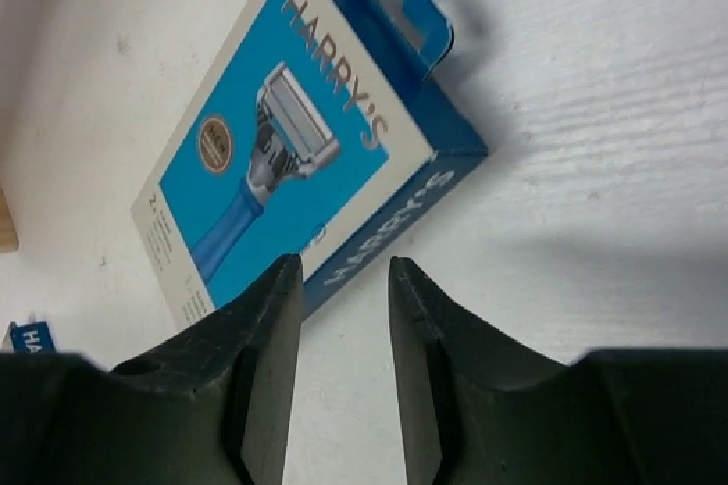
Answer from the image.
1. Along the viewing direction, how far away is the box located at (x=316, y=142)? Use metres.
approx. 0.206 metres
2. Tell me the sideways offset of the box located at (x=316, y=142) relative to the end effector. Use metres.
0.008 metres left
